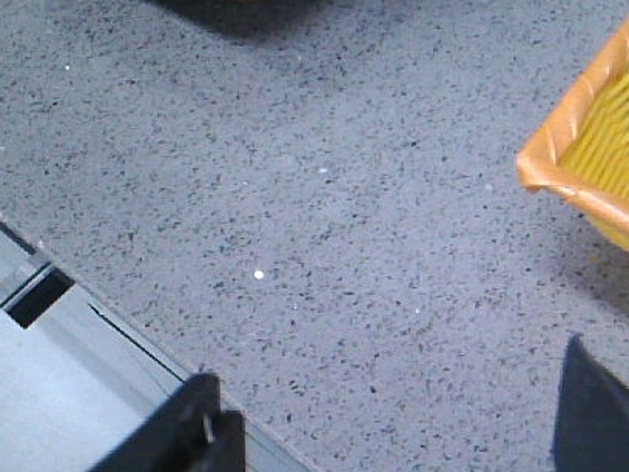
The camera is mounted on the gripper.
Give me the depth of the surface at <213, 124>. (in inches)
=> 15.7 in
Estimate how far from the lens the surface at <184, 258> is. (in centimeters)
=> 35.5 cm
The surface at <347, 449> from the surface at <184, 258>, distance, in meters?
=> 0.118 m
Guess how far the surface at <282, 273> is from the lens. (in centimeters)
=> 34.2 cm
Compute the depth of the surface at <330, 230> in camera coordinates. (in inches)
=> 13.8 in
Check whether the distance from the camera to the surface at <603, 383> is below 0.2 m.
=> Yes
